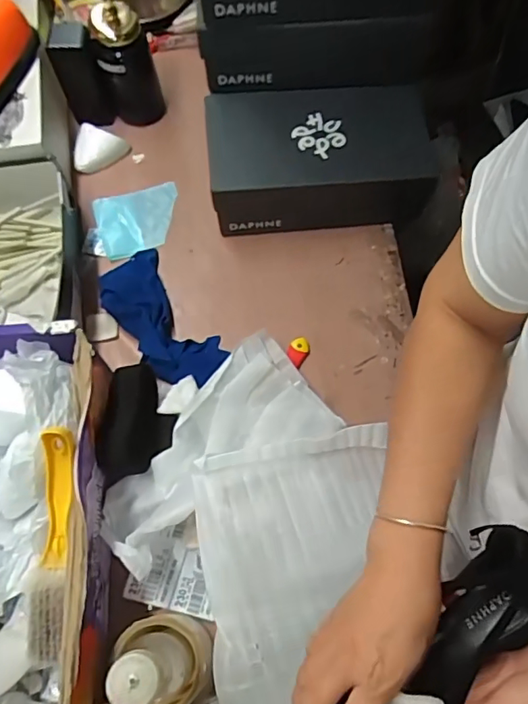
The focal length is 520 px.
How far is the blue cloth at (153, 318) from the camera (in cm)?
68.9
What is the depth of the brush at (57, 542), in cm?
48.7
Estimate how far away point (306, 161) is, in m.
0.690
